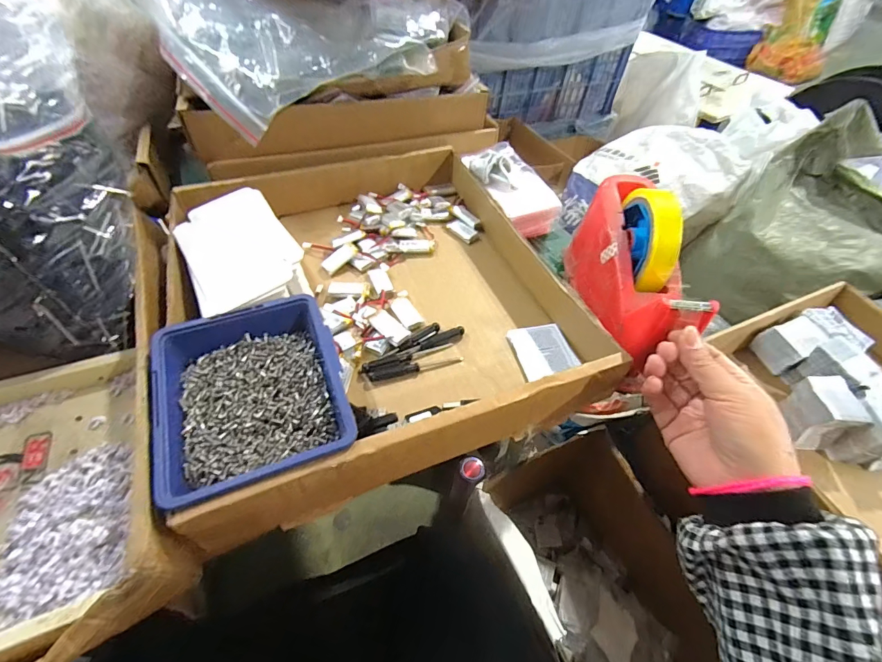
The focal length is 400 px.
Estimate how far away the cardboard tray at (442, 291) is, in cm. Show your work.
Opposite edges: (169, 525), (628, 360)
Real span: about 48.9 cm
Apparent span = sqrt((628 - 169)^2 + (525 - 360)^2) = 488 px
Distance = focal length * real span / apparent span = 400 * 48.9 / 488 = 40.1 cm
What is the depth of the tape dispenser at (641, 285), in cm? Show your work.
Opposite edges: (607, 177), (703, 331)
Real span: about 16.7 cm
Apparent span = sqrt((703 - 607)^2 + (331 - 177)^2) = 181 px
Distance = focal length * real span / apparent span = 400 * 16.7 / 181 = 36.9 cm
